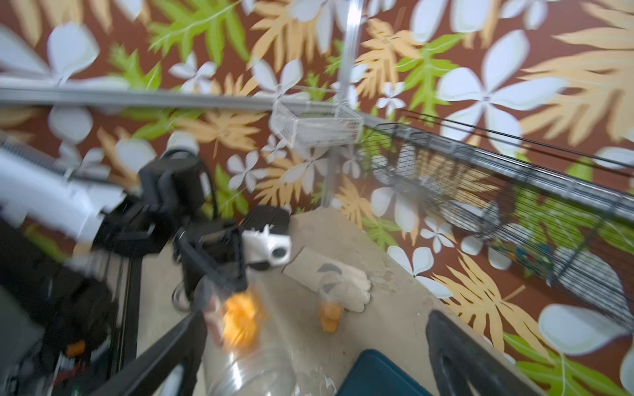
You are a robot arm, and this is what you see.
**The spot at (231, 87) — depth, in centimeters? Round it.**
63 centimeters

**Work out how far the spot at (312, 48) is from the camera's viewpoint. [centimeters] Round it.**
72 centimeters

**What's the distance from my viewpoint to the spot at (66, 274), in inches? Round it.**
15 inches

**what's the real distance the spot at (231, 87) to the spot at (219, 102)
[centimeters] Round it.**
6 centimeters

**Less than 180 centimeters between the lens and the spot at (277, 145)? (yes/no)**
Yes

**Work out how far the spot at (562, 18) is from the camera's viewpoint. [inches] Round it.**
15 inches

